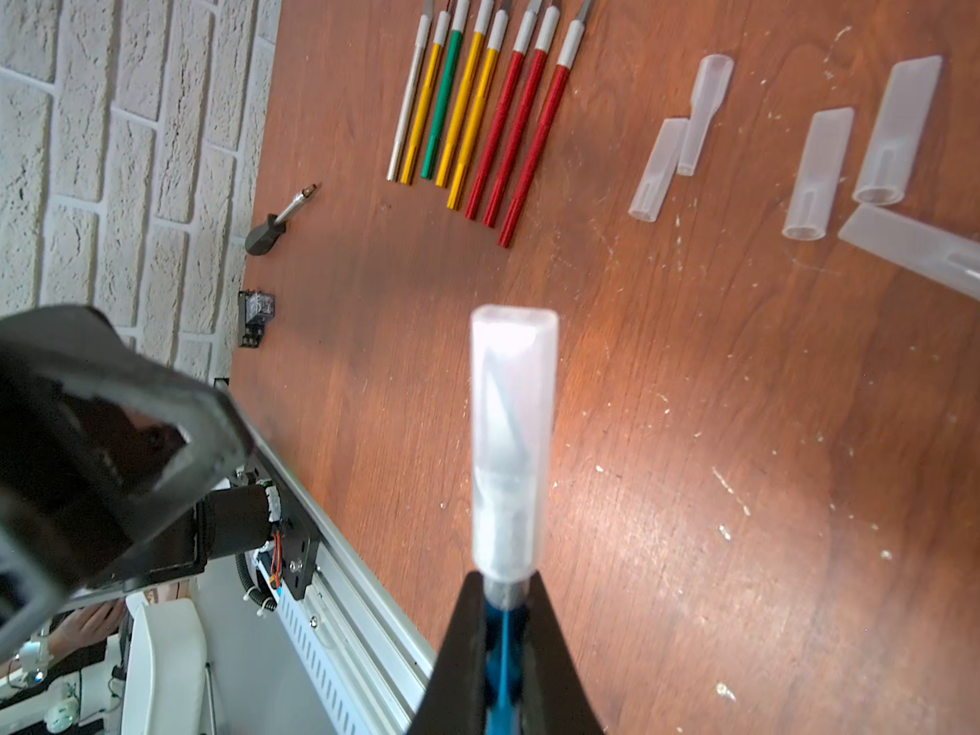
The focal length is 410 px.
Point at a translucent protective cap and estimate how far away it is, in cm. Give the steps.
Pixel: (514, 335)
Endpoints: (514, 307), (514, 582)
Span in pixels = 582 - 307 = 275 px
Actual span ≈ 4.6 cm
Distance = focal length × actual span / span in pixels = 410 × 4.6 / 275 = 6.9 cm
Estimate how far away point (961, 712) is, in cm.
11.8
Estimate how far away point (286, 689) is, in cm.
41.5
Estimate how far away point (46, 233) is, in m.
0.486
